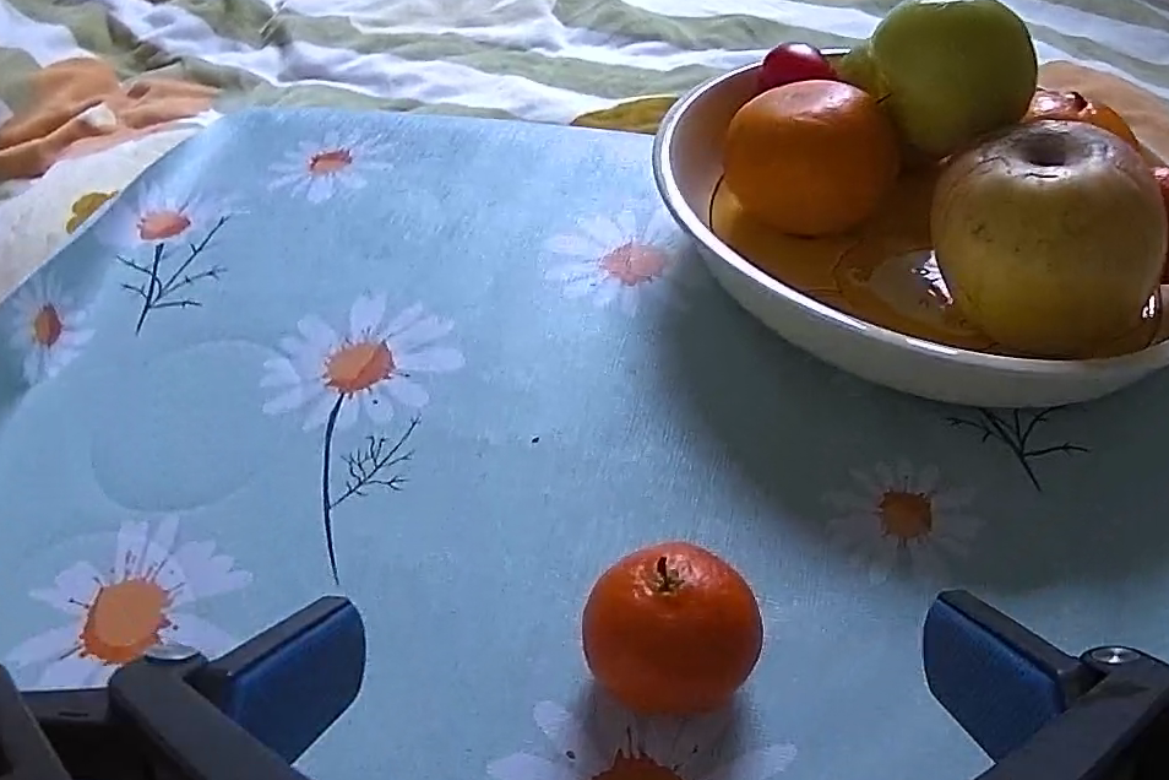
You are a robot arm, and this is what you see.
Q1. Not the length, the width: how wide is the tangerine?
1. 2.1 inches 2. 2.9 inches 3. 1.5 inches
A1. 3

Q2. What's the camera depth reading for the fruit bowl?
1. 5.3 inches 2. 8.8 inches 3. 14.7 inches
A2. 2

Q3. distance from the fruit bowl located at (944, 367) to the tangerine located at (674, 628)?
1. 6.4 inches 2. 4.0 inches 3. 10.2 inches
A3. 2

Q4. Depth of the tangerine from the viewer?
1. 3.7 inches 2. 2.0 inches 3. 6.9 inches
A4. 3

